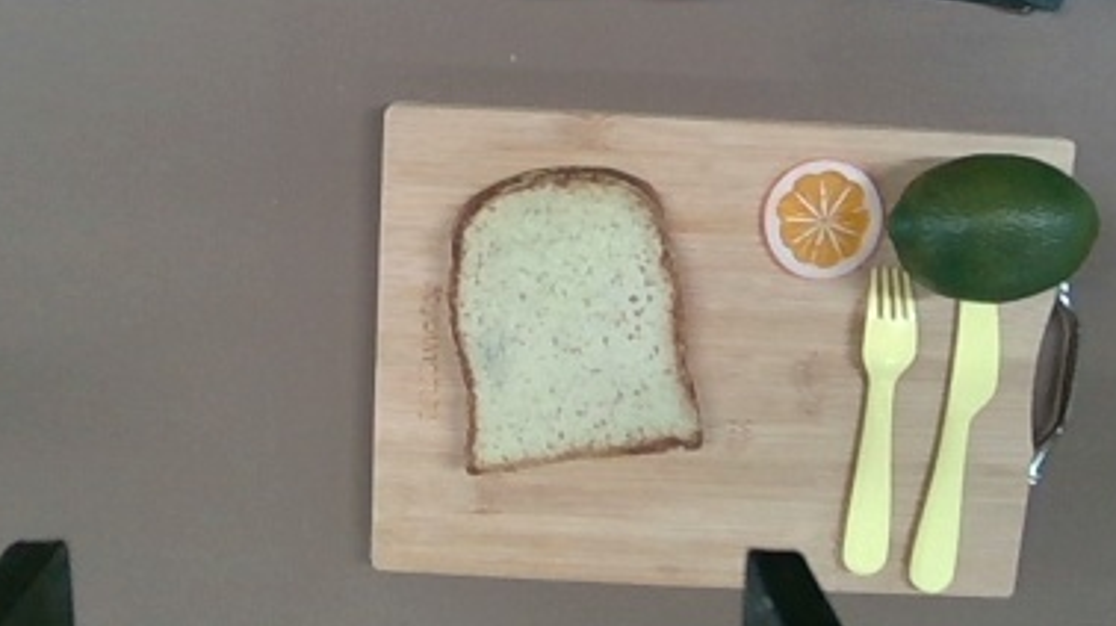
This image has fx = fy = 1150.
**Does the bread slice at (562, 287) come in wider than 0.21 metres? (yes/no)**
No

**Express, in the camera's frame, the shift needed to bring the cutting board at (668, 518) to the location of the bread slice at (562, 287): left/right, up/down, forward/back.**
Left 0.055 metres, up 0.119 metres and back 0.020 metres

